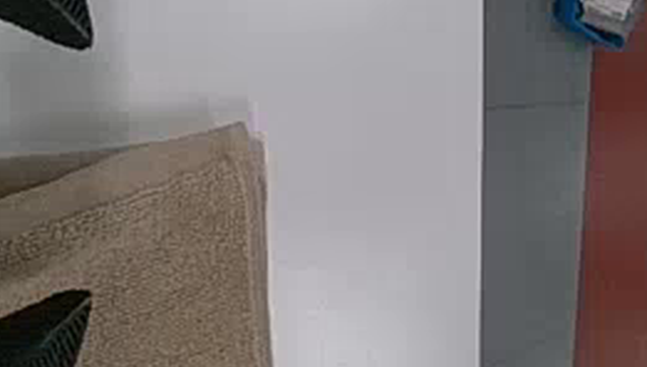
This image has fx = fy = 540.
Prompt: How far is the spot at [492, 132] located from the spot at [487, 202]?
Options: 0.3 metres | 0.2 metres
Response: 0.2 metres

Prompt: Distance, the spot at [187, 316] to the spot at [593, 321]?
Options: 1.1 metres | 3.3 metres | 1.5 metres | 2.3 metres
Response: 2.3 metres

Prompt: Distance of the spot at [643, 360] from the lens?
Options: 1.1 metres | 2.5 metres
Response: 2.5 metres

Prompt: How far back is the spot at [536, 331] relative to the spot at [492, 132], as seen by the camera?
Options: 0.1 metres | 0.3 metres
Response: 0.3 metres

